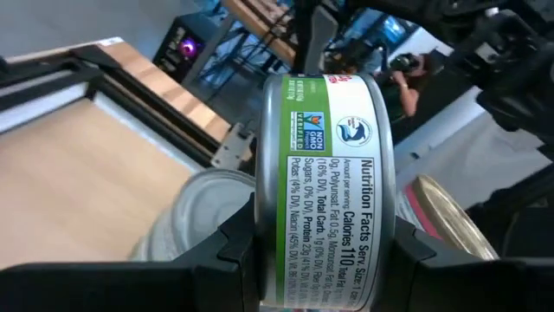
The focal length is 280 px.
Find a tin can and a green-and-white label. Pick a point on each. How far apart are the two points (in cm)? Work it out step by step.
Tin can: pixel (333, 208), depth ≈ 6.7 cm
Green-and-white label: pixel (329, 174), depth ≈ 6.9 cm
Gap across the image ≈ 0.8 cm
Depth gap = 6.9 - 6.7 = 0.2 cm
Straight-line distance = √(gap across the image² + depth gap²) = √(0.8² + 0.2²) = 0.8 cm
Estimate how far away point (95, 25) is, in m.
1.947
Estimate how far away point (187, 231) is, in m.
0.137
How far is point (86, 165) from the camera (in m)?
0.217
